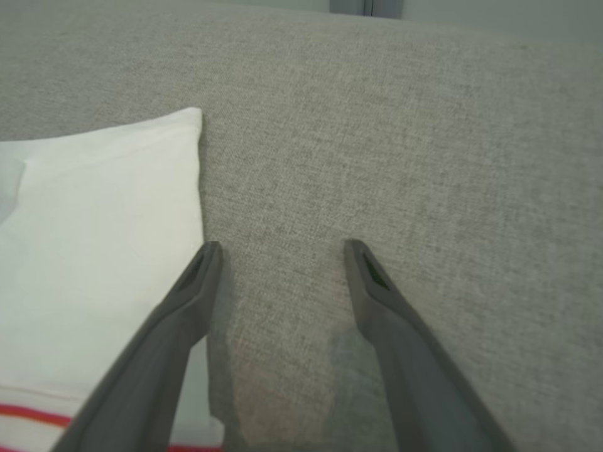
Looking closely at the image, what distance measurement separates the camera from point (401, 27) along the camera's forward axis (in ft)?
0.494

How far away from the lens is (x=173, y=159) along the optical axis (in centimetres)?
11.5

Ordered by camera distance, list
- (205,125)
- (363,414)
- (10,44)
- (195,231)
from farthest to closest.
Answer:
(10,44) → (205,125) → (195,231) → (363,414)

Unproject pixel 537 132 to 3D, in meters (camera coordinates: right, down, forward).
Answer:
(0.085, -0.034, 0.118)

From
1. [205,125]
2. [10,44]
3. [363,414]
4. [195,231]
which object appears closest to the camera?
[363,414]

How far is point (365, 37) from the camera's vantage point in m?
0.147

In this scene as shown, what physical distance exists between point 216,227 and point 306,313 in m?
0.042

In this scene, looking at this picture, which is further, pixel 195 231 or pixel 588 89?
pixel 588 89

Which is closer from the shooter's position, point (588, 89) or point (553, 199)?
point (553, 199)

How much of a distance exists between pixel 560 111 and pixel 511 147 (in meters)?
0.029

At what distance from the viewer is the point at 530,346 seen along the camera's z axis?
3.46 inches

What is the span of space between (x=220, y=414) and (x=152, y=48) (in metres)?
0.166

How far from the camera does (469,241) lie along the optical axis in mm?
101

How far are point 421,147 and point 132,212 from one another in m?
0.107

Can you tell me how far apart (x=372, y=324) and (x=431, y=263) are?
2.9 cm

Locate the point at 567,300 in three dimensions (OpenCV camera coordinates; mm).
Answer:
(74, 21, 92)

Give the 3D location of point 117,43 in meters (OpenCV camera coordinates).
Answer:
(-0.097, -0.097, 0.152)

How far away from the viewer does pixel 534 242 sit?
0.100m

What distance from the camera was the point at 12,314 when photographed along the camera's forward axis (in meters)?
0.091

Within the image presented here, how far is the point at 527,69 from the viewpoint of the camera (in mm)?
134

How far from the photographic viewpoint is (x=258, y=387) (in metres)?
0.085

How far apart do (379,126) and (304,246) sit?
2.24 inches

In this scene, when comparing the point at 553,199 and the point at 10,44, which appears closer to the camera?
the point at 553,199
